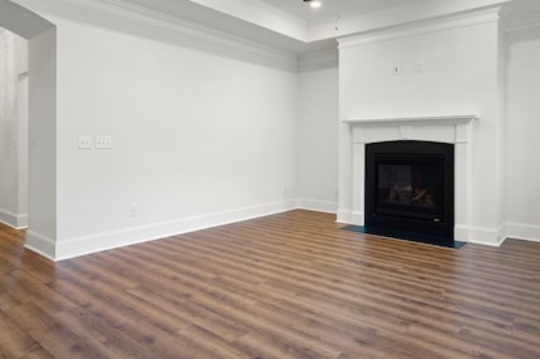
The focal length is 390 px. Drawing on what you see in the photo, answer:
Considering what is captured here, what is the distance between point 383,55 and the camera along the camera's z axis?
17.4 ft

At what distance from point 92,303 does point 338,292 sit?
186cm

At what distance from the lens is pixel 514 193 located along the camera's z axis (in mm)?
4946

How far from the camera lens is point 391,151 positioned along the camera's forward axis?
5.29 metres

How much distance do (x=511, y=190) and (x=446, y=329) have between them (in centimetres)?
319

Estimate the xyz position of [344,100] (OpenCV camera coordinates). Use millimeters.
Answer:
(1107, -1201, 5745)

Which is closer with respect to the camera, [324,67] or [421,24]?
[421,24]

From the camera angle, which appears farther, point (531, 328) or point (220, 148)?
point (220, 148)

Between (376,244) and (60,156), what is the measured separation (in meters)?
3.59

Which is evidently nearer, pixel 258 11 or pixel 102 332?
pixel 102 332

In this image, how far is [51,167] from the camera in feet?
13.3

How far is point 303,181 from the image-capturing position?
7066 mm

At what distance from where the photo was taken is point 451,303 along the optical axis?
9.75ft

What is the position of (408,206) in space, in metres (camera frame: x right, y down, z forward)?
(1.84, 0.34, 5.25)

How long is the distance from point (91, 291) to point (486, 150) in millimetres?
4424

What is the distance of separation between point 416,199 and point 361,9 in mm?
2717

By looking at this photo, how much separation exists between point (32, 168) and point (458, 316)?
443 centimetres

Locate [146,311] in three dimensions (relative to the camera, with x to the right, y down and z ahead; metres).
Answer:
(-0.87, 0.92, 2.84)

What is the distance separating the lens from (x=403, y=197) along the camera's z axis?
5.31 metres

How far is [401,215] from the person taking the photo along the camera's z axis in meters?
5.26

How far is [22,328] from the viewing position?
8.44ft

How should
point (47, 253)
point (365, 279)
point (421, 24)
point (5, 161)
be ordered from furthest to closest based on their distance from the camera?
point (5, 161)
point (421, 24)
point (47, 253)
point (365, 279)

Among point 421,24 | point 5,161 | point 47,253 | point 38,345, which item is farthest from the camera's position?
point 5,161
